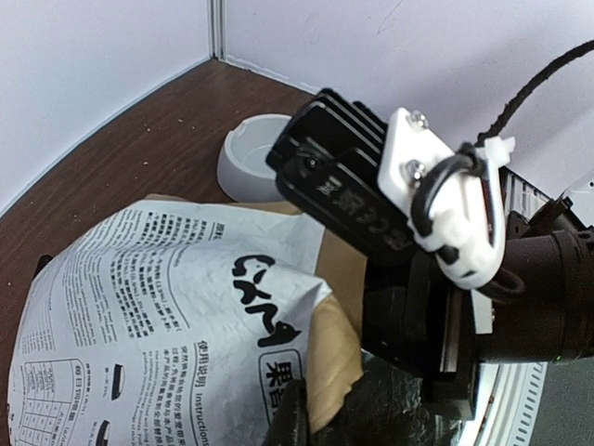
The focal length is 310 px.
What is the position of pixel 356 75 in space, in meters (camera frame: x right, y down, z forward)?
(0.105, -0.316, 0.571)

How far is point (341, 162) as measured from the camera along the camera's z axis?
7.7cm

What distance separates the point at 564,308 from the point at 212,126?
1.740ft

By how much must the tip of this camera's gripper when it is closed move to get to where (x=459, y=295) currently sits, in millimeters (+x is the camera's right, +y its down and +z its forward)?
(58, -29, 15)

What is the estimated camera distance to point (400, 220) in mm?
82

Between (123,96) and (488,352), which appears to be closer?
(488,352)

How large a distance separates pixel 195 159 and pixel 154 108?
0.606 ft

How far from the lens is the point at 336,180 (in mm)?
77

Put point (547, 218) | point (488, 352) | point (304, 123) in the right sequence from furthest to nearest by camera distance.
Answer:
point (547, 218) → point (488, 352) → point (304, 123)

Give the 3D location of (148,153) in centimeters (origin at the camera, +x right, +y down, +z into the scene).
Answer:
(-25.2, -12.7, 45.2)

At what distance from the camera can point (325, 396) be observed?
77mm

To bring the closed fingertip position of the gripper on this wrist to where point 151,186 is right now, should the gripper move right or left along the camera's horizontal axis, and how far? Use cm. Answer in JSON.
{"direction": "left", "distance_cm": 22.4}

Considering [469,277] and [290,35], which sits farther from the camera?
[290,35]

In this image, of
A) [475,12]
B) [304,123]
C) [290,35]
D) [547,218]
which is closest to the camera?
[304,123]

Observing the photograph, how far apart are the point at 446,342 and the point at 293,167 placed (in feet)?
0.27

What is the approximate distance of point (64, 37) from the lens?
0.33m

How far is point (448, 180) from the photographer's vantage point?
77 millimetres

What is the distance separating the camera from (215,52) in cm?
66.5

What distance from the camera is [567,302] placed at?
0.278 feet

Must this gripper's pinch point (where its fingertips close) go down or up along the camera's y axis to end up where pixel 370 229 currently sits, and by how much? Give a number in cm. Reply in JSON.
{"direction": "up", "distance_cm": 5.4}

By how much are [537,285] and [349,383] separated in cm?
8.0

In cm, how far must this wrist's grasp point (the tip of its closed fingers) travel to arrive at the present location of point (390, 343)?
4.1

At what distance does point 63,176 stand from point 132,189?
0.15 metres

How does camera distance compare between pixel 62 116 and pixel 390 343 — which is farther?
pixel 62 116

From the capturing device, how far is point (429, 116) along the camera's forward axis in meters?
0.56

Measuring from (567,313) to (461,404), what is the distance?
5.2cm

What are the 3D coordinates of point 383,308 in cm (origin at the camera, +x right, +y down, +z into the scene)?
(3.2, 3.1, 12.0)
